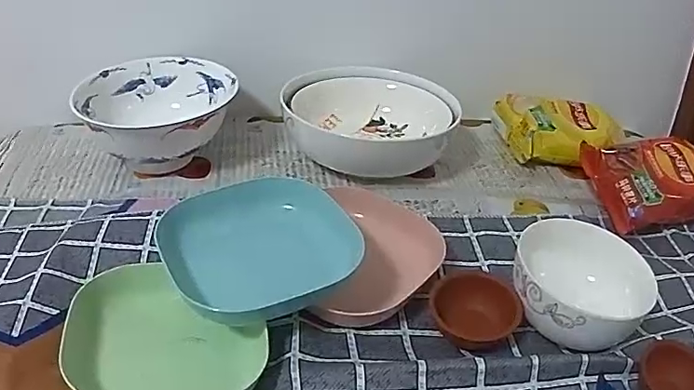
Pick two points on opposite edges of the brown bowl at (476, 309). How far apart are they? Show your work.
Real size: about 7.2 cm
Edges: (429, 310), (522, 310)
Size in pixels = 522 - 429 = 93 px
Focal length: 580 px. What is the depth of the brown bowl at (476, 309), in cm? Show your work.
Distance = focal length * real size / size in pixels = 580 * 7.2 / 93 = 44.9 cm
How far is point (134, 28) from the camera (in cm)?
63.5
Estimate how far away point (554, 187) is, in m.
0.612
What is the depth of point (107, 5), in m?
0.614
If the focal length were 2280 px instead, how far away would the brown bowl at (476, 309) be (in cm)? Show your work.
Distance = focal length * real size / size in pixels = 2280 * 7.2 / 93 = 176.5 cm
